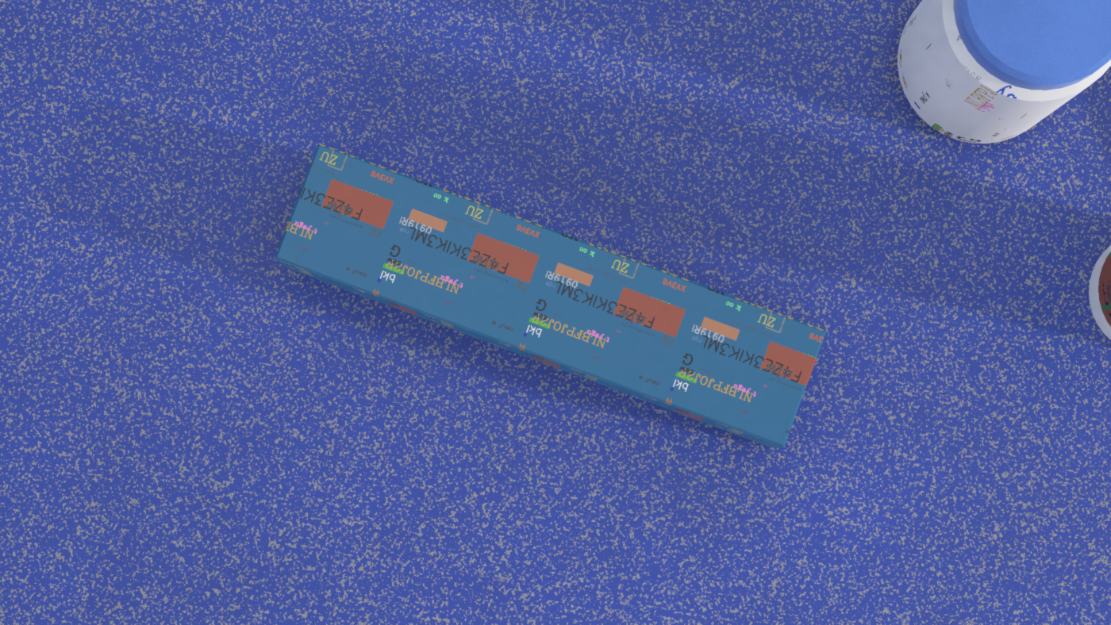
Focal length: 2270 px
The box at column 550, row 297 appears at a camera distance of 809 millimeters.
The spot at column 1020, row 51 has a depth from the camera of 732 millimeters.
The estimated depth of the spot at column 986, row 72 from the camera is 749 millimeters.
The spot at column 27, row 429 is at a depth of 844 millimeters.
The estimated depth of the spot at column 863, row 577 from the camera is 842 millimeters.
